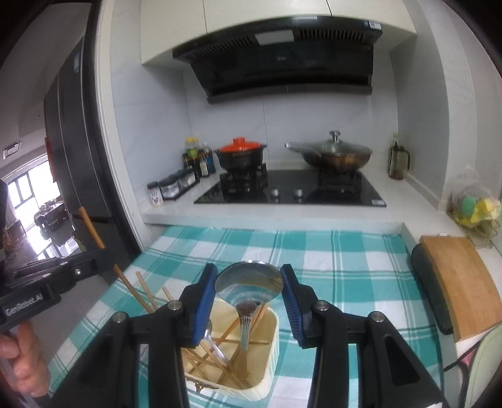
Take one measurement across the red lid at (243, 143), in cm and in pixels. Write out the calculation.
Physical size ≈ 15.3 cm
Opposite edges: (224, 146), (258, 142)
Apparent size = √((258 − 224)² + (146 − 142)²) = 34 px
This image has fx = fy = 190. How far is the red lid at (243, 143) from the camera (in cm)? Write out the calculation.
Depth = focal length × physical size ÷ apparent size = 190 × 15.3 ÷ 34 = 85.5 cm
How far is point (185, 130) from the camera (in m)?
1.05
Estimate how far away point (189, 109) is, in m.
1.05
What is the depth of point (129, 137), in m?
0.67
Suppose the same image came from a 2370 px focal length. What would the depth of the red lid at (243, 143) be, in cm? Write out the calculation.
Depth = focal length × physical size ÷ apparent size = 2370 × 15.3 ÷ 34 = 1066.5 cm
